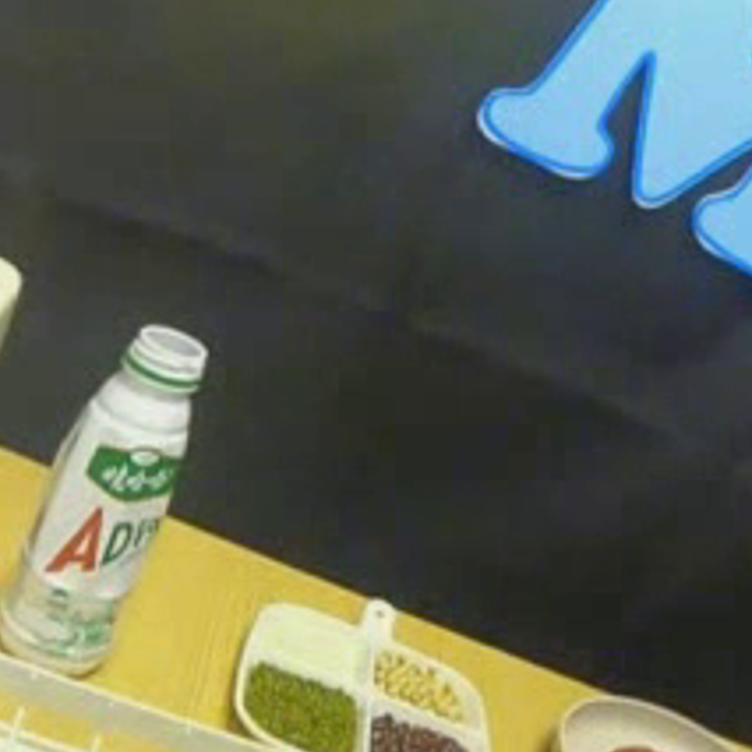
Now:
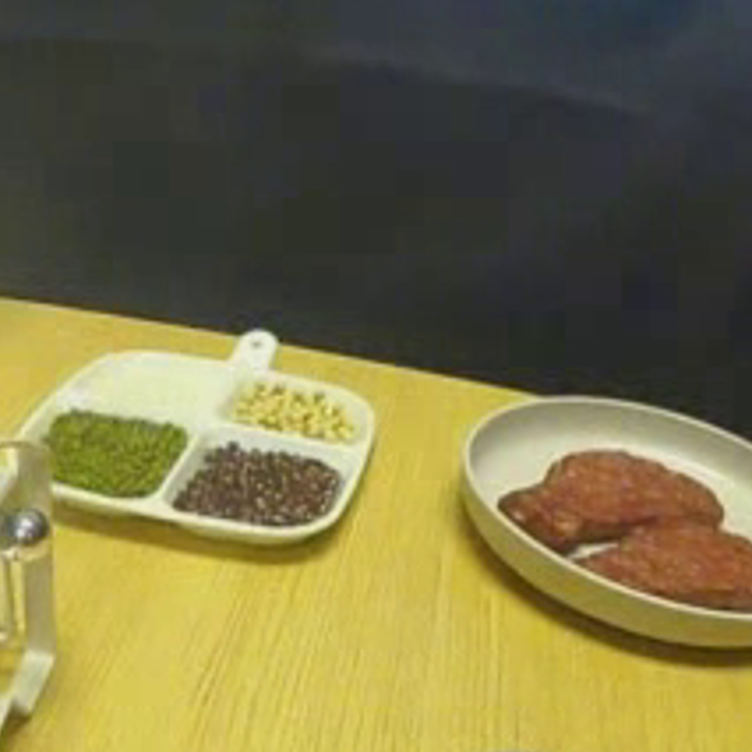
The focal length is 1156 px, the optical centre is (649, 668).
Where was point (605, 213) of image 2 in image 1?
[610, 507]
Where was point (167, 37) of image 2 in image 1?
[300, 274]
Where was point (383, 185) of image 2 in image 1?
[442, 451]
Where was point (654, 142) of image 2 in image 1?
[664, 455]
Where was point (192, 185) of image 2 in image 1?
[282, 414]
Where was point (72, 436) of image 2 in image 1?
[273, 691]
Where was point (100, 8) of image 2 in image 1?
[249, 229]
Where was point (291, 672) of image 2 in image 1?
out of view
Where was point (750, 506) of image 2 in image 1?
out of view
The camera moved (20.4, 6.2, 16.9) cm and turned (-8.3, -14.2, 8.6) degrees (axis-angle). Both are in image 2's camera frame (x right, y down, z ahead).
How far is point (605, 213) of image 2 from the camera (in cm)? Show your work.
Same point in image 1: (610, 507)
Lens distortion: too large to triangulate
Depth ≈ 76.8 cm
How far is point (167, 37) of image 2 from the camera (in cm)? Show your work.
Same point in image 1: (300, 274)
Lens distortion: too large to triangulate
Depth ≈ 62.0 cm
